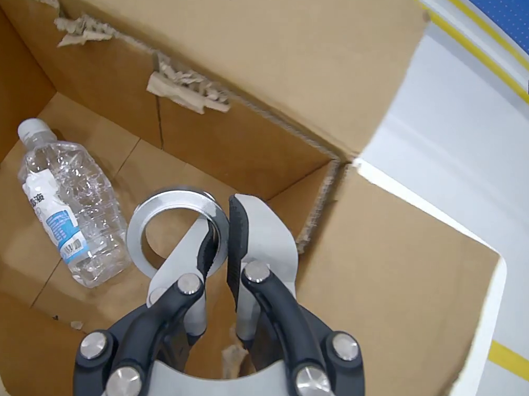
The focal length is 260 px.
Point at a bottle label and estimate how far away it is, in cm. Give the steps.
Location: (59, 222)
Opposite edges: (32, 173), (79, 259)
Size in pixels = sqrt((79 - 32)^2 + (259 - 173)^2) = 98 px
Actual size ≈ 9.3 cm
Distance from the camera = focal length * actual size / size in pixels = 260 * 9.3 / 98 = 24.7 cm
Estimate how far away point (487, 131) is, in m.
1.302
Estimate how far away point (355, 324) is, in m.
0.154
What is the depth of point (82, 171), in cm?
25.0
